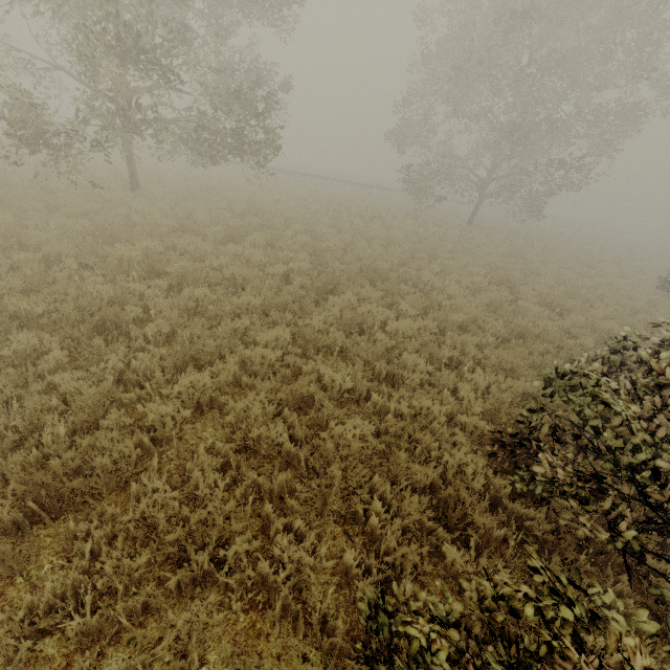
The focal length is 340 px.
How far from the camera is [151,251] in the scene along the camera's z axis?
905 centimetres

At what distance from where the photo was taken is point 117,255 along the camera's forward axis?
8180mm

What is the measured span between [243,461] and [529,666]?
9.99 feet

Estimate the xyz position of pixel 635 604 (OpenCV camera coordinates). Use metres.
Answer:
(3.26, 2.92, 3.63)

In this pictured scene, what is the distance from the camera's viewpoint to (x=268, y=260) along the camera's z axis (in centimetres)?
1022

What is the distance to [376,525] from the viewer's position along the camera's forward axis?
390cm

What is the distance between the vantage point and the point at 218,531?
10.4 ft

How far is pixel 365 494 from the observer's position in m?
3.93

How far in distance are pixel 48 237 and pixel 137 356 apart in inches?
210

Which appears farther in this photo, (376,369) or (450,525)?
(376,369)

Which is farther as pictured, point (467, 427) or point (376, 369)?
point (376, 369)

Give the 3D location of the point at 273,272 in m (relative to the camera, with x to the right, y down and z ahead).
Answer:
(-1.75, -1.78, 9.58)

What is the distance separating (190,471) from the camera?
153 inches

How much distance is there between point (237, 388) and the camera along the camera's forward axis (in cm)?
557

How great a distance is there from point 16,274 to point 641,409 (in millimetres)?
10238

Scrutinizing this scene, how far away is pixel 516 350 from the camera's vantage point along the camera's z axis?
7.48m

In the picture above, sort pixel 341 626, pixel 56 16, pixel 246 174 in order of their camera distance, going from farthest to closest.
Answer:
pixel 246 174
pixel 56 16
pixel 341 626

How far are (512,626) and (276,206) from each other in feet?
62.5

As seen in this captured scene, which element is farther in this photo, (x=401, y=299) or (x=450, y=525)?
(x=401, y=299)

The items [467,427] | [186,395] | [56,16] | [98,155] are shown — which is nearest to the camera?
[186,395]

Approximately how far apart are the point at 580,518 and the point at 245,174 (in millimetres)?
30295
